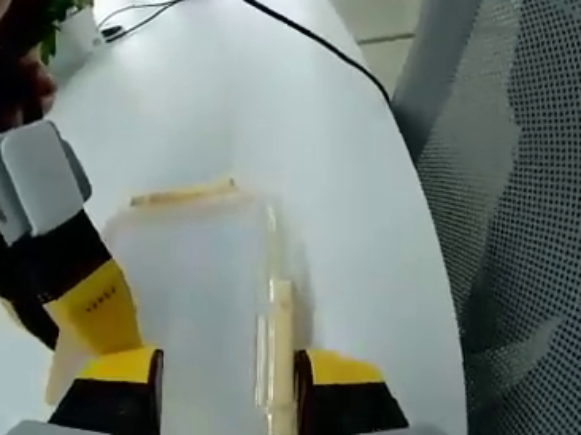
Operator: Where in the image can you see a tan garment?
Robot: Not in frame.
Operator: Can you tell how far the point at (48, 40) is from the camera? Report lengths in centimetres. Number only.
Robot: 46.3
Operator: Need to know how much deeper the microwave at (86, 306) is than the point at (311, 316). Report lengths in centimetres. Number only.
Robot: Not in view.
Operator: Is a white table in the frame? (yes/no)
Robot: Yes.
